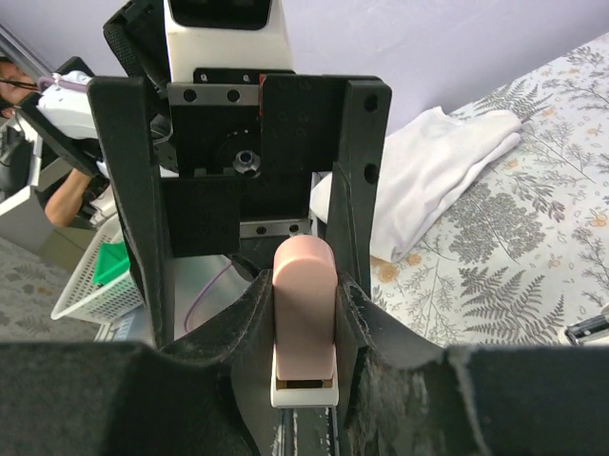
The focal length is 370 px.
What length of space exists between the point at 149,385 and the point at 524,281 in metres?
0.439

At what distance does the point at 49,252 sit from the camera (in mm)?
2249

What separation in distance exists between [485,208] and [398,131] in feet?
0.908

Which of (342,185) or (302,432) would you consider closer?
(342,185)

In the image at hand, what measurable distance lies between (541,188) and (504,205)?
46 millimetres

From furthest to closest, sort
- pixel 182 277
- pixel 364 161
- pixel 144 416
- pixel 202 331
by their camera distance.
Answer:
pixel 182 277, pixel 364 161, pixel 202 331, pixel 144 416

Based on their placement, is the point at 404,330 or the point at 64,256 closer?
the point at 404,330

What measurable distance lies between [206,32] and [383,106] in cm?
8.7

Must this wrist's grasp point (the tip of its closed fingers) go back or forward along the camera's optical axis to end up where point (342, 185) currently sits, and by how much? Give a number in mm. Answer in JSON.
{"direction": "forward", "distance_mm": 33}

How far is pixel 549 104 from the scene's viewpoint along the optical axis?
0.545m

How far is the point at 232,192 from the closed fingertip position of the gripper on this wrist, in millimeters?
73

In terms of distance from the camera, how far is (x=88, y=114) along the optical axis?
0.364 m

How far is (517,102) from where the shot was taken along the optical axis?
58.6cm

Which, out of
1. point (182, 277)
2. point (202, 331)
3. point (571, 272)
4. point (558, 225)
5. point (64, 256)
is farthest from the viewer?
point (64, 256)

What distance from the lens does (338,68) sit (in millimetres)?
667

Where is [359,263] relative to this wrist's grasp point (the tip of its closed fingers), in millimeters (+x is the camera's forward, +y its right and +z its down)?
(22, 24, -4)

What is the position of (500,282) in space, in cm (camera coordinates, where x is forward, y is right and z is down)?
(41.1, 21.3, 5.6)

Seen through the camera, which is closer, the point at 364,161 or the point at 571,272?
the point at 364,161

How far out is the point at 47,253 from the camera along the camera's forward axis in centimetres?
223.5

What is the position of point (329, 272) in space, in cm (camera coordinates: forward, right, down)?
(12.3, 0.7, 1.3)

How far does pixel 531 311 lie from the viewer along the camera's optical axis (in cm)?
37.3

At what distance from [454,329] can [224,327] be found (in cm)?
37.5

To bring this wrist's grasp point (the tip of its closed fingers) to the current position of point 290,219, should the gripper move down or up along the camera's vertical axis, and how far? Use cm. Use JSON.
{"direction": "up", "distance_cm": 2.6}

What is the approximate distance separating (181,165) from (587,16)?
746 mm

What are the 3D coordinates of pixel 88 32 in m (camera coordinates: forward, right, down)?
(0.623, -0.371, -0.338)

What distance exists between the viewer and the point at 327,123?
18.7 centimetres

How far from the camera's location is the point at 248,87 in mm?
177
